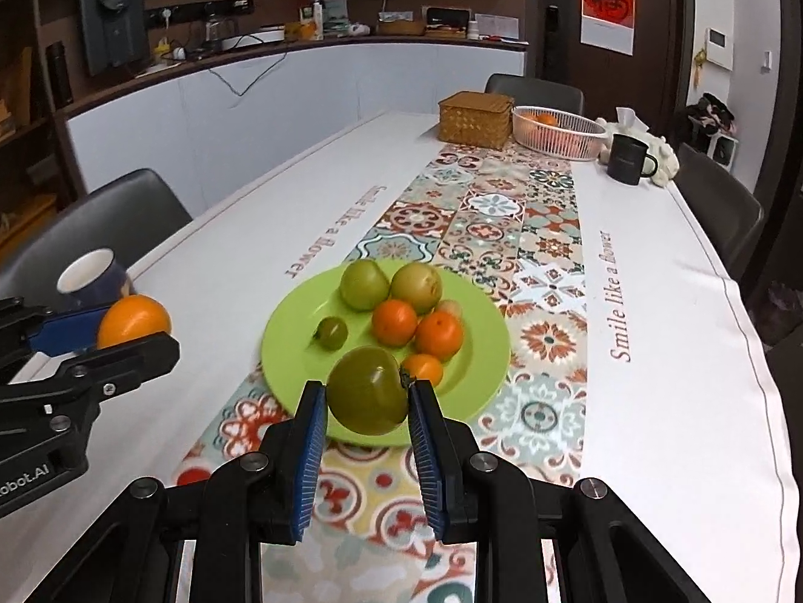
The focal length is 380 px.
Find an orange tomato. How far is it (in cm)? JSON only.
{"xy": [440, 332], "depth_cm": 29.6}
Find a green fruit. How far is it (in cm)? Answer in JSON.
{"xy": [366, 397], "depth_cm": 10.4}
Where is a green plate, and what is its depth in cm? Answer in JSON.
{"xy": [293, 359], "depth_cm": 31.2}
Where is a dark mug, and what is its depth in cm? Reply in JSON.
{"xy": [626, 164], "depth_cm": 61.8}
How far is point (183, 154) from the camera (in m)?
1.004
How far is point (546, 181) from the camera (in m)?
0.628
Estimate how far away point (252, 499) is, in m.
0.069
